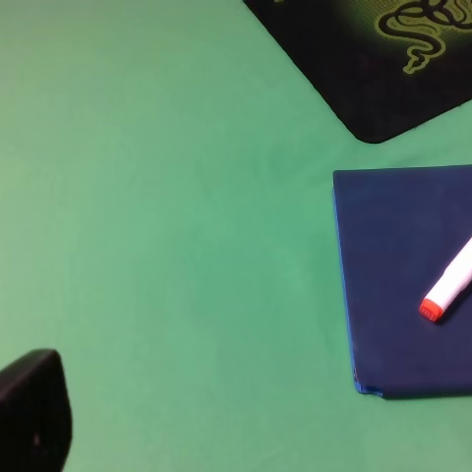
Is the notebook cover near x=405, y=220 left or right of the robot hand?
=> right
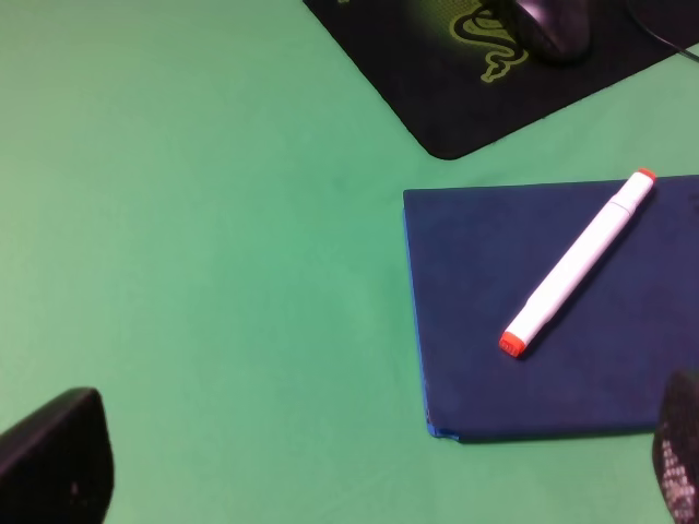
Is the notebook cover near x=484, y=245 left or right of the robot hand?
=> right
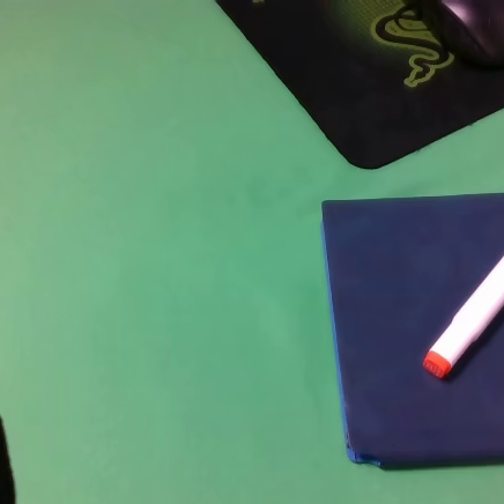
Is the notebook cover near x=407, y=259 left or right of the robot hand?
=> right
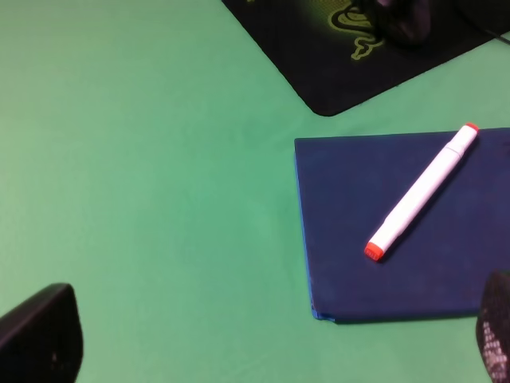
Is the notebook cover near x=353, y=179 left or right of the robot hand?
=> right
